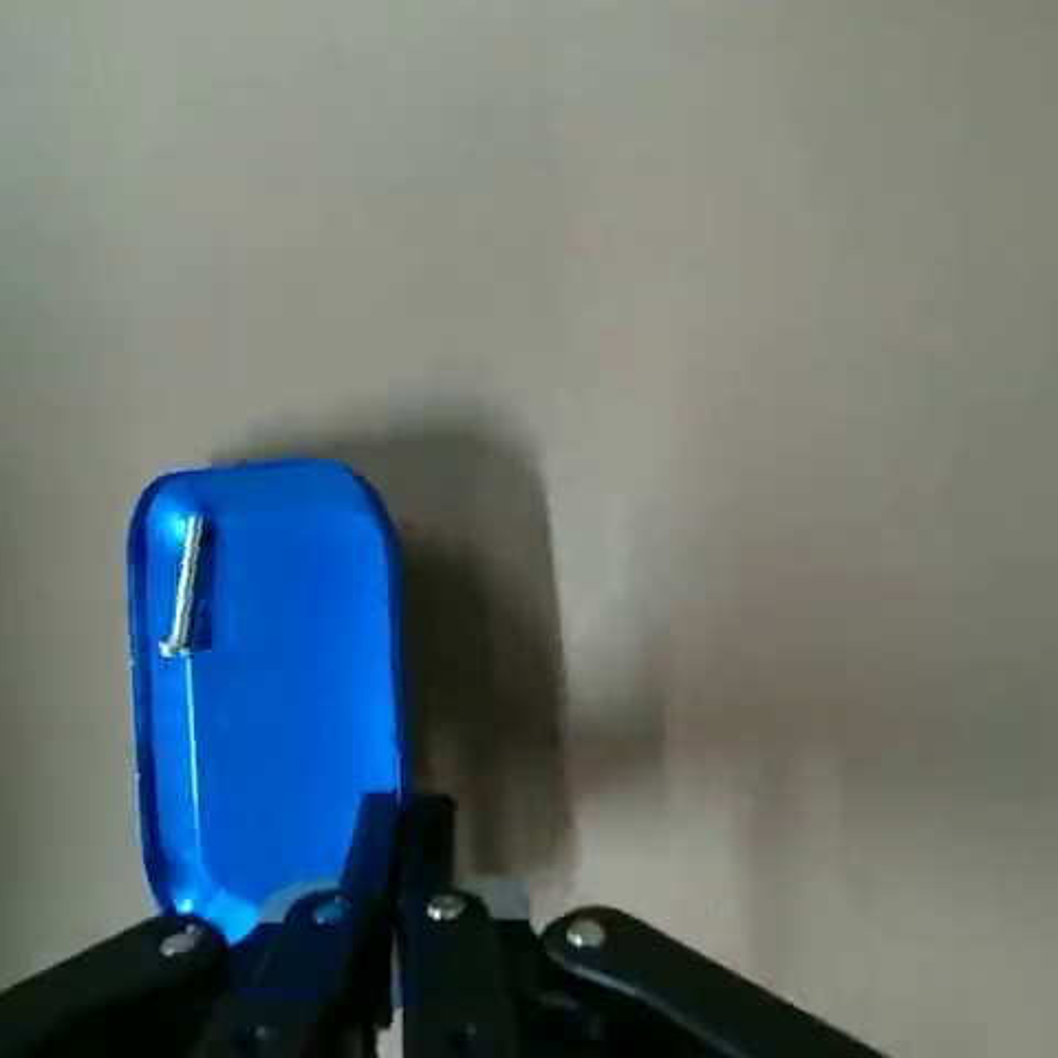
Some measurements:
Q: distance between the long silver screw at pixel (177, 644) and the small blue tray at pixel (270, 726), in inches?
roughly 1.0 in
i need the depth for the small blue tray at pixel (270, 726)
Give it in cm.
roughly 16.8 cm
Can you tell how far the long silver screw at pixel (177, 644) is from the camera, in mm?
roughly 167 mm
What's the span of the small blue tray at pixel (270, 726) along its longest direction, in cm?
roughly 8.4 cm
